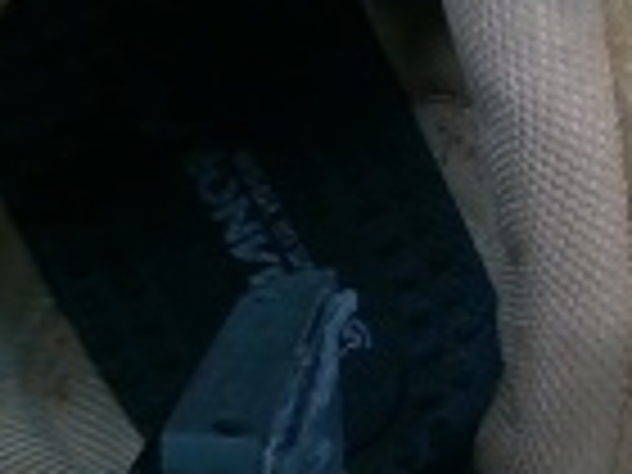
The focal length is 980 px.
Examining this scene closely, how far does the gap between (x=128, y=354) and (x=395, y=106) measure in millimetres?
65

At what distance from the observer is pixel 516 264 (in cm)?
9.5

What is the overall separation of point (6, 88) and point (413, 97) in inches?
2.79

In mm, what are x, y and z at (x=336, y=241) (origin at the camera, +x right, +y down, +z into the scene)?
(4, 1, 177)

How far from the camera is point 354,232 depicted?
0.177 metres

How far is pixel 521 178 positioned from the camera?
3.60 inches

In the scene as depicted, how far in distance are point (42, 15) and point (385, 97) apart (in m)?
0.061

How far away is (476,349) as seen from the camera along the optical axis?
17.4 cm

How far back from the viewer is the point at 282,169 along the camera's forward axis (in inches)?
7.02

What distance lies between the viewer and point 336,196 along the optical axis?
0.177 metres

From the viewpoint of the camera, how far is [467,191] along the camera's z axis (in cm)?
17.2

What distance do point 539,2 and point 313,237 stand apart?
0.098m

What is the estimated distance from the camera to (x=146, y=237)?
0.180 m

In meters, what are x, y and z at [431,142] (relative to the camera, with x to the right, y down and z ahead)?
(0.021, -0.017, 0.175)

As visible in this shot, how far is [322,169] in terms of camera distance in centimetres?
17.8

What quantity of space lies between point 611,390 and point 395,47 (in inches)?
4.05

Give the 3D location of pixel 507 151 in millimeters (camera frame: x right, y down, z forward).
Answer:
(18, -8, 92)

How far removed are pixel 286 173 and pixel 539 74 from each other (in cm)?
9.5
